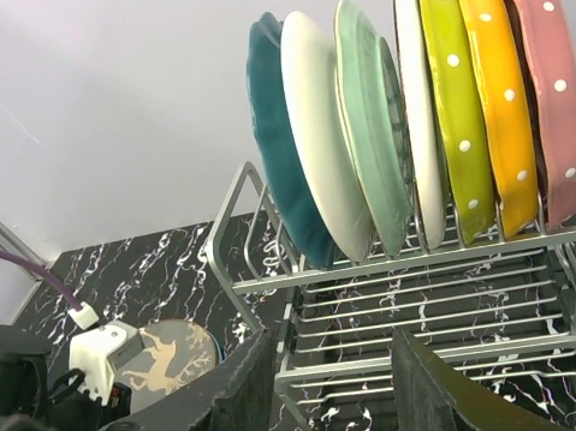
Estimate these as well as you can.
Left or right of the gripper: the teal plate near (273, 133)?
left
What is the depth gap between the gripper fingertips and the teal plate near (273, 133), along the approach direction only (centimeters)? Digits only.
19.2
